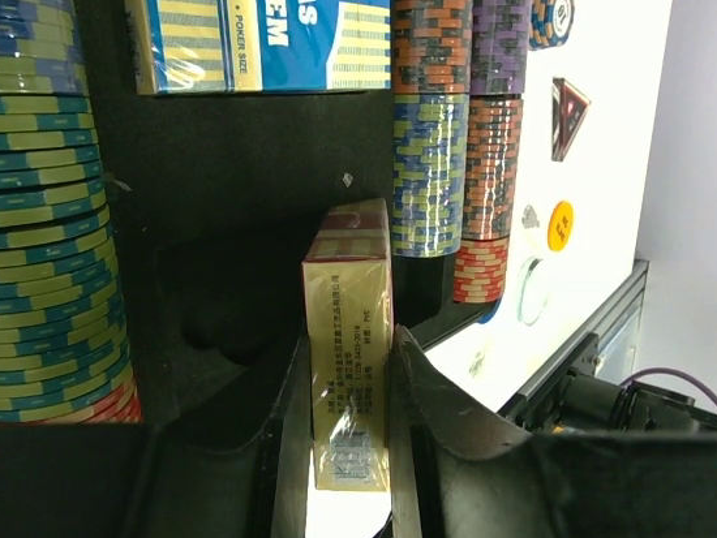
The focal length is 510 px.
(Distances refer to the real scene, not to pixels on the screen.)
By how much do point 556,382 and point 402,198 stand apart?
0.426 m

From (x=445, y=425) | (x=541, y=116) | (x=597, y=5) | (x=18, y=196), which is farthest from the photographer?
(x=597, y=5)

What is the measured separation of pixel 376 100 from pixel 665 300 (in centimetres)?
74.9

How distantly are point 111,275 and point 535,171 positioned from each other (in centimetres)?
37.4

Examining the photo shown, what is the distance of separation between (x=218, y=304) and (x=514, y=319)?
343 mm

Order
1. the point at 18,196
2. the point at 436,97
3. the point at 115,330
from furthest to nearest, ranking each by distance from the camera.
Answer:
the point at 436,97
the point at 115,330
the point at 18,196

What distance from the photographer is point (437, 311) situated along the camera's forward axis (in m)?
0.259

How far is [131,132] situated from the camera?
5.01 inches

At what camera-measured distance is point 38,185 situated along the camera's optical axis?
10.2cm

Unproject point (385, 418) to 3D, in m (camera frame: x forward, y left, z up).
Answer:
(0.130, -0.007, -0.038)

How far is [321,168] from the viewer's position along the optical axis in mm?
178

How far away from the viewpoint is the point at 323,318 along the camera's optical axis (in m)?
0.123

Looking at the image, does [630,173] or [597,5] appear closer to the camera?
[597,5]

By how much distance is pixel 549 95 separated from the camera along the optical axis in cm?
41.0

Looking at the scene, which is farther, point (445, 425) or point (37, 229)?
point (37, 229)

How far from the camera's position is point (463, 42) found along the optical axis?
19.6cm

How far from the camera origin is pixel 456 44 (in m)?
0.193

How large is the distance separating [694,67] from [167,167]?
71.7 centimetres

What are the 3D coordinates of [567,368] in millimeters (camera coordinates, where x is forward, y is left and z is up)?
(573, -234, -111)

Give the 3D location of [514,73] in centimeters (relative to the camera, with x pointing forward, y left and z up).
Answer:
(23.2, -7.1, 8.9)

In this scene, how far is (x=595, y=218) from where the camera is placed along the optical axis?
0.556 m

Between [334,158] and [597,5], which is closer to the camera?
[334,158]

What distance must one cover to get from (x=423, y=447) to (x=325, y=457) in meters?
0.072
